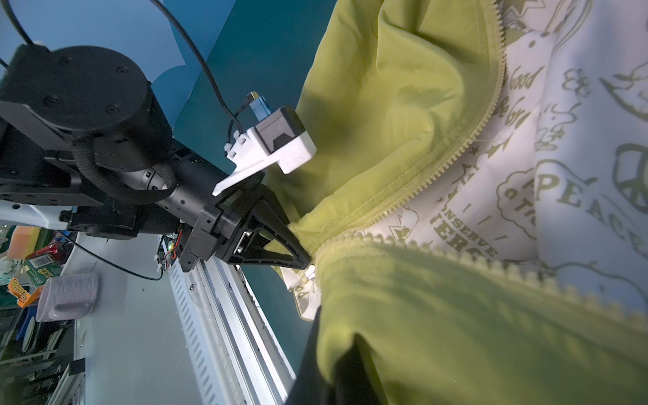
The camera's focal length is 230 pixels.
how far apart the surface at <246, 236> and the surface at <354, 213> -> Around 9cm.
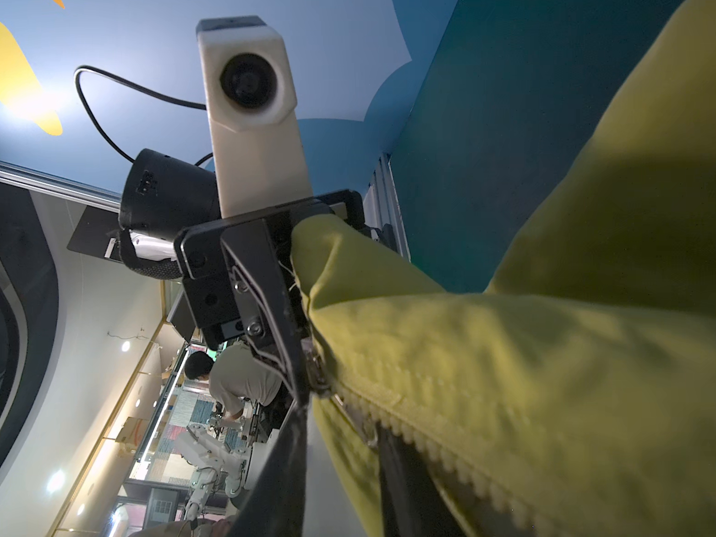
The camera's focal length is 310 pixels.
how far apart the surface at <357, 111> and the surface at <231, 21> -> Around 47cm.
